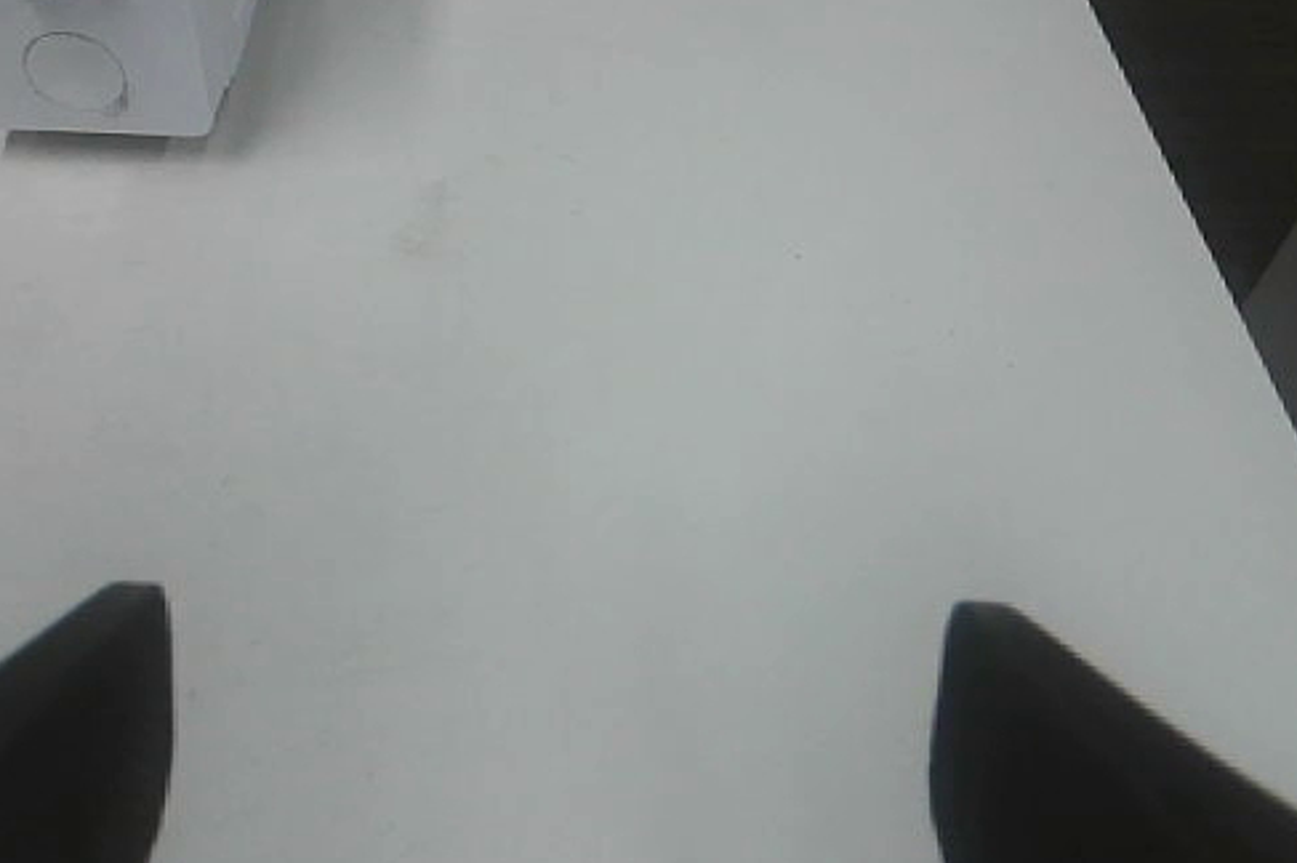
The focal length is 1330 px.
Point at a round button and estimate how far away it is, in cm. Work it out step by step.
Pixel: (75, 70)
Endpoints: (25, 71), (123, 71)
Size in pixels = 123 - 25 = 98 px
Real size ~ 3.6 cm
Distance = focal length * real size / size in pixels = 1330 * 3.6 / 98 = 48.9 cm
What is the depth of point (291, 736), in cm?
37.3
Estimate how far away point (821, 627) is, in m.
0.404
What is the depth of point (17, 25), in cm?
48.3
